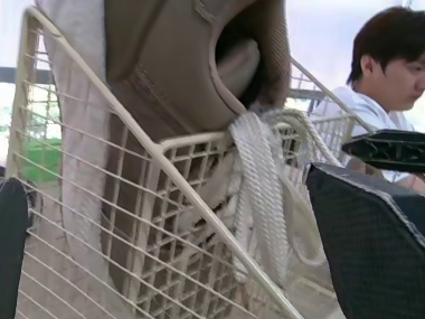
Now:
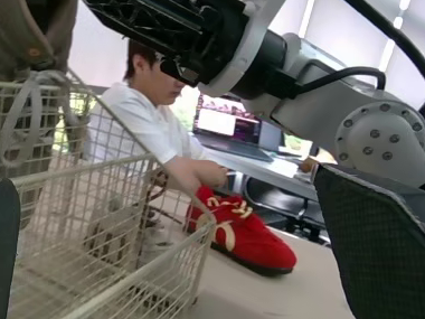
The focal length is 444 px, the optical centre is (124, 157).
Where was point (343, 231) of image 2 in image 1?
on the gripper
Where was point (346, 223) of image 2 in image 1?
on the gripper
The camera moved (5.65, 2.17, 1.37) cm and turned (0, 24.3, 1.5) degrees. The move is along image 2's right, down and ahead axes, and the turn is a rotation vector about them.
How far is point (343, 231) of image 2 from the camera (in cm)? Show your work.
Same point in image 1: it moves with the camera, so can't triangulate
Depth by eye ≈ 8.8 cm
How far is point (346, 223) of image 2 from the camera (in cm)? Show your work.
Same point in image 1: it moves with the camera, so can't triangulate
Depth by eye ≈ 8.7 cm
